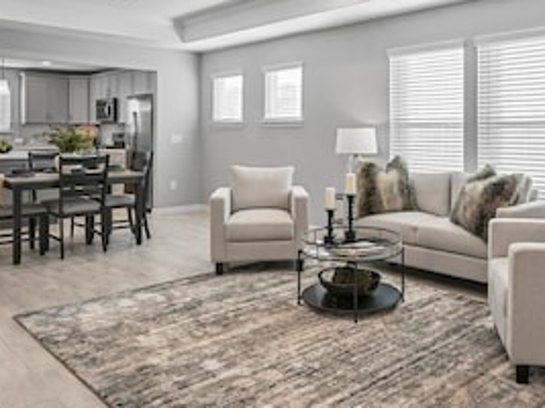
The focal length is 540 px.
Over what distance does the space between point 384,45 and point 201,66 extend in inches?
151

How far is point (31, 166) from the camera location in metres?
7.50

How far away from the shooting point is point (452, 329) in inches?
133

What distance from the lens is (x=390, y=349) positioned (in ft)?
10.3

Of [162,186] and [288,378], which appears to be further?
[162,186]

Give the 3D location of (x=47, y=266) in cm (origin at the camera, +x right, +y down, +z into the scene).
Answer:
(-199, 52, 544)

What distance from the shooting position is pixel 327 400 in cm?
263

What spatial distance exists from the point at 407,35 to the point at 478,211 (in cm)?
225

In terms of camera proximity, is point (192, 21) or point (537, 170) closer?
point (537, 170)

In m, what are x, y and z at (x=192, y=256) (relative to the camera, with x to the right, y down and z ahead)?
(-0.74, 0.48, 5.66)

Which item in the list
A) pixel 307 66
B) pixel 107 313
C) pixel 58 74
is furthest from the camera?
pixel 58 74

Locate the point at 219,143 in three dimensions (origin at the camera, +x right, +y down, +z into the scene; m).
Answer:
(-0.75, -0.97, 8.48)

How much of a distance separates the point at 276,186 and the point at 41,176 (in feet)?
8.02

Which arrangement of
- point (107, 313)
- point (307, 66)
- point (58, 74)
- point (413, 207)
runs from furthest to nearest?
point (58, 74), point (307, 66), point (413, 207), point (107, 313)

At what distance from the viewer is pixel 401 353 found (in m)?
3.07

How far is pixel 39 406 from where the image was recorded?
110 inches

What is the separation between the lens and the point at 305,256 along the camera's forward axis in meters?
3.74

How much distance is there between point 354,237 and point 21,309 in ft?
7.86

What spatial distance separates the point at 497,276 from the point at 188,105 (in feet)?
21.2

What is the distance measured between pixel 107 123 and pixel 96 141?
375 mm

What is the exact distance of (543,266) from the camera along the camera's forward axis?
8.32ft

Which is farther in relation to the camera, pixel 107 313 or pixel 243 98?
pixel 243 98

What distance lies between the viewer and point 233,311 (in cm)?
392
